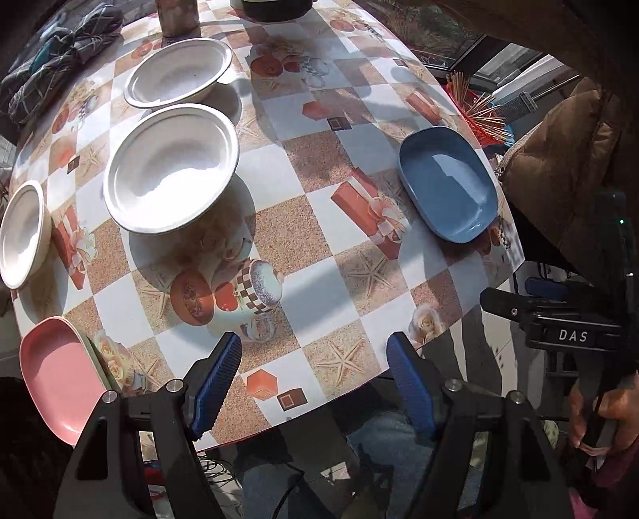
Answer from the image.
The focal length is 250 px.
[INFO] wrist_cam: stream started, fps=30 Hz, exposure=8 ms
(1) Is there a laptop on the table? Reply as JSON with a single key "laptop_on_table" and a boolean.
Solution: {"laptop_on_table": false}
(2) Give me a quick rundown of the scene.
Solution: A sunlit table with a checkered, starfish-patterned cover holds several white bowls plus a few coloured dishes. Black gripper jaws with blue pads reach in from the bottom, and a second gripper is held by a person on the right.
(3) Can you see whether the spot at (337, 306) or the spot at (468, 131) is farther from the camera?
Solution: the spot at (468, 131)
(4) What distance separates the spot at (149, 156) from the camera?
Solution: 0.190 metres
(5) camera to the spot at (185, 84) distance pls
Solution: 0.202 metres
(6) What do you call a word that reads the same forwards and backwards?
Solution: A palindrome
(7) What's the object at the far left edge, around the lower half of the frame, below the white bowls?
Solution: It's a pink dish with rounded corners, sitting at the table's edge.
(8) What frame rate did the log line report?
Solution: The log reported a frame rate of 30 Hz.
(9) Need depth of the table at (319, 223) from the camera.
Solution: 0.219 metres
